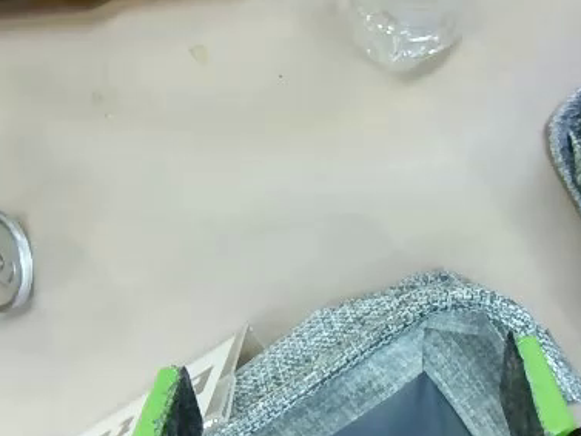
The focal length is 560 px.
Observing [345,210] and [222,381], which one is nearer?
[222,381]

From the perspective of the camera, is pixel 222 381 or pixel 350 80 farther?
pixel 350 80

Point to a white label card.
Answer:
(211, 373)

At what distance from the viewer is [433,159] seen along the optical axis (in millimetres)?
242

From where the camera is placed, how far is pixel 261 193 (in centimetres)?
25.5

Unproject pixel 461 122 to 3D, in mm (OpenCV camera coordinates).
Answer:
(77, -42, 241)

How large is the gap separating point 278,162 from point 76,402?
0.160 metres

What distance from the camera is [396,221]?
242 mm

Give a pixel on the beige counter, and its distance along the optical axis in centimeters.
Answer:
[211,148], 26.2 centimeters

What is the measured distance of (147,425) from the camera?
0.377 ft

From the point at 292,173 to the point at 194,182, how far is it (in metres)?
0.047

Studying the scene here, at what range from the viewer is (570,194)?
0.227 m

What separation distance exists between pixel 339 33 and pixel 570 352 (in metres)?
0.180

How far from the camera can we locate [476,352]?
0.706 feet

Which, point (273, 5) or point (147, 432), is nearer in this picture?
point (147, 432)

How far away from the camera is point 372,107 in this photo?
0.818 feet

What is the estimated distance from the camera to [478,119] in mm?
240

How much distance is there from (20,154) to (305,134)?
0.160m

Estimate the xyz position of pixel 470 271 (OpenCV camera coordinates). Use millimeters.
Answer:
(78, 23, 233)
